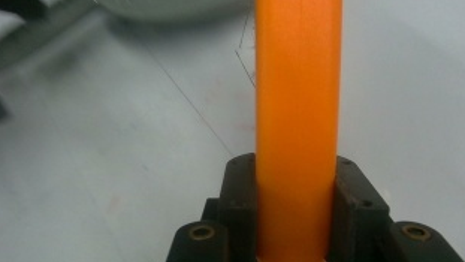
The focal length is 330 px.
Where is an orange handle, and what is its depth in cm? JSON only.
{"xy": [298, 8], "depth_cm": 7.8}
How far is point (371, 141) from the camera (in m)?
0.189
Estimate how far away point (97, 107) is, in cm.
24.5
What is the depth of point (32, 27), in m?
0.232
